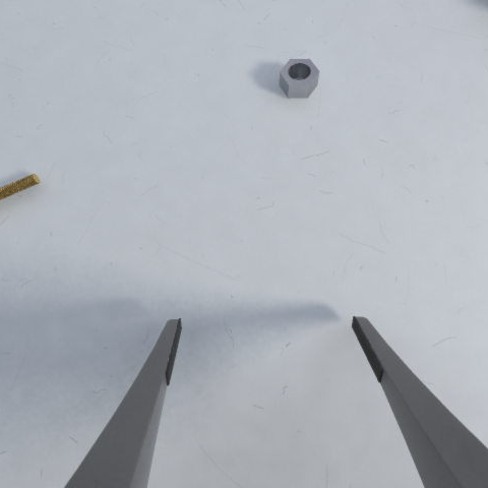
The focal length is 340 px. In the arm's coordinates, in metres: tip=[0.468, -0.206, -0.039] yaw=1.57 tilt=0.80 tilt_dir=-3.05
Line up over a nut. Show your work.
Nut: at (299, 72)
Going straight down, the gripper lands at: (267, 325)
Gap right in the image ≈ 0.021 m
Gap up in the image ≈ 0.120 m
Image right, in the arm's axes = (cos(yaw), sin(yaw)) = (cos(1.57), sin(1.57)) = (0.001, 1.000)
Image up, in the arm's axes = (-sin(yaw), cos(yaw)) = (-1.000, 0.001)
Move = gap right · image right + gap up · image up = 0.021 · (0.001, 1.000) + 0.120 · (-1.000, 0.001) = (-0.120, 0.021) m
New position = tip + move = (0.468, -0.206) + (-0.120, 0.021) = (0.348, -0.185) m
Length of the move = √((-0.120)² + 0.021²) = 0.122 m
Lined up before moving (within 0.02 m)? 0.122 ≥ 0.02, so no
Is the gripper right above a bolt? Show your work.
Bolt: at (0, 194)
Going straight down, the gripper lands at: (267, 325)
Gap right in the image ≈ -0.117 m
Gap up in the image ≈ 0.060 m
Image right, in the arm's axes = (cos(yaw), sin(yaw)) = (cos(1.57), sin(1.57)) = (0.001, 1.000)
Image up, in the arm's axes = (-sin(yaw), cos(yaw)) = (-1.000, 0.001)
Move = gap right · image right + gap up · image up = -0.117 · (0.001, 1.000) + 0.060 · (-1.000, 0.001) = (-0.060, -0.117) m
New position = tip + move = (0.468, -0.206) + (-0.060, -0.117) = (0.408, -0.323) m
Length of the move = √((-0.060)² + (-0.117)²) = 0.131 m
Lined up (within 0.02 m)? 0.131 ≥ 0.02, so no
